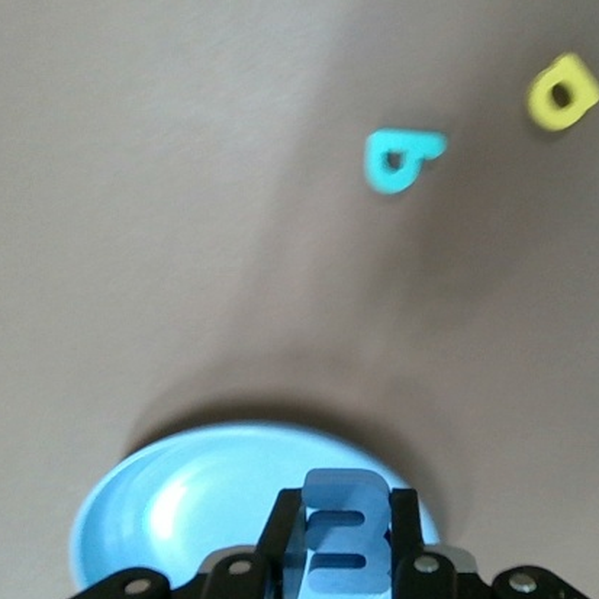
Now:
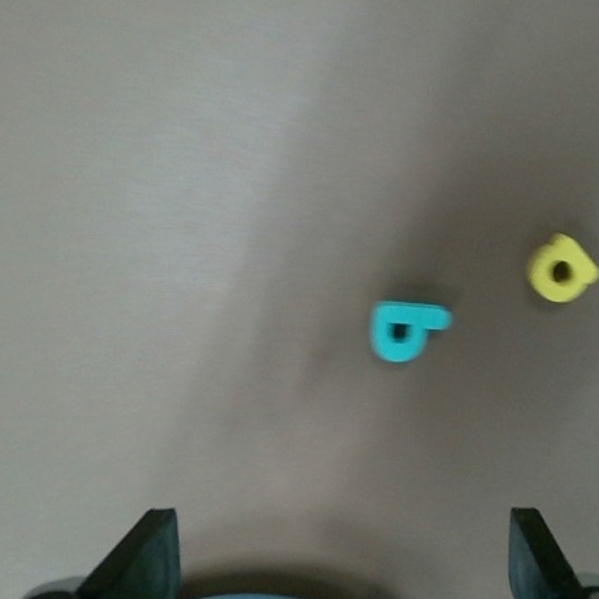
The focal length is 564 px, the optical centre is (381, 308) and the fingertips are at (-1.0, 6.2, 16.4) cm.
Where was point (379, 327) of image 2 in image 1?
[373, 156]
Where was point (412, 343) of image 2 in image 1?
[405, 173]
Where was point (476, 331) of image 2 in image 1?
[471, 160]
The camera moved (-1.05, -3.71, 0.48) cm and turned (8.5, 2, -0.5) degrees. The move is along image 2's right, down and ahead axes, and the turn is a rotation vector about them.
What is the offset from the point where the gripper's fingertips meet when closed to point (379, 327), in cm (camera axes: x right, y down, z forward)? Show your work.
Match in image 1: (373, 156)
Lens distortion: small
Without the rotation = (373, 156) rotated by (-8.5, -2, 0.5) degrees = (355, 243)
Shift in y = 243 − 327 = -84 px
Pixels from centre = 243 − 308 = -65 px
Depth = (focal length × move down − pixels from centre × move ahead) ÷ shift = (564 × (-3.71) − (-65) × 0.48) ÷ (-84) = (-2092.44 − (-31.2)) ÷ (-84) = -2061.24 ÷ (-84) = 24.5 cm
Right of the camera = (x − centre x) × depth ÷ focal length = (379 − 381) × 24.5 ÷ 564 = -0.1 cm
Down from the camera = (y − centre y) × depth ÷ focal length = (327 − 308) × 24.5 ÷ 564 = 0.8 cm
From the fingertips = (right, down, depth) − fingertips = (-0.1, 0.8, 24.5) − (-1.0, 6.2, 16.4) = (0.9, -5.4, 8.1) cm
Would closing now pinch that exact spot? no
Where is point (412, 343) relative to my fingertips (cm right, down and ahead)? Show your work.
Match in image 1: (405, 173)
Lens distortion: small
Without the rotation = (405, 173) rotated by (-8.5, -2, 0.5) degrees = (386, 259)
Shift in y = 259 − 343 = -84 px
Pixels from centre = 259 − 308 = -49 px
Depth = (focal length × move down − pixels from centre × move ahead) ÷ shift = (564 × (-3.71) − (-49) × 0.48) ÷ (-84) = (-2092.44 − (-23.52)) ÷ (-84) = -2068.92 ÷ (-84) = 24.6 cm
Right of the camera = (x − centre x) × depth ÷ focal length = (412 − 381) × 24.6 ÷ 564 = 1.4 cm
Down from the camera = (y − centre y) × depth ÷ focal length = (343 − 308) × 24.6 ÷ 564 = 1.5 cm
From the fingertips = (right, down, depth) − fingertips = (1.4, 1.5, 24.6) − (-1.0, 6.2, 16.4) = (2.4, -4.7, 8.2) cm
Would closing now pinch that exact spot? no
